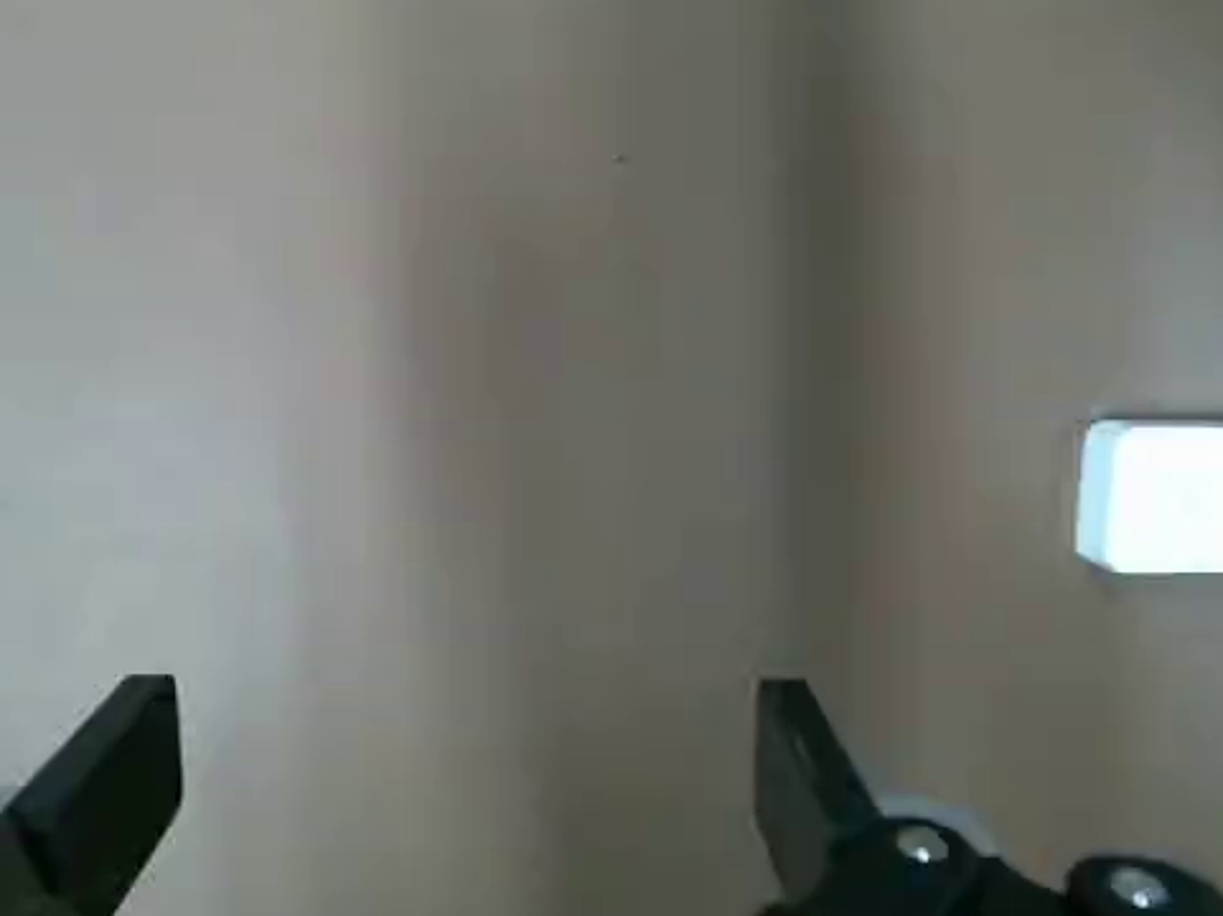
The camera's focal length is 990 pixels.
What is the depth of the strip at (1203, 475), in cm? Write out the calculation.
Real span ≈ 9.4 cm
Edge pixels: (1203, 416), (1203, 573)
Span in pixels = 573 - 416 = 157 px
Depth = focal length × real span / span in pixels = 990 × 9.4 / 157 = 59.3 cm
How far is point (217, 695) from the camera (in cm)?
51.7
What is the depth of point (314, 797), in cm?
53.1
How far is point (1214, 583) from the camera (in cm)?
61.7
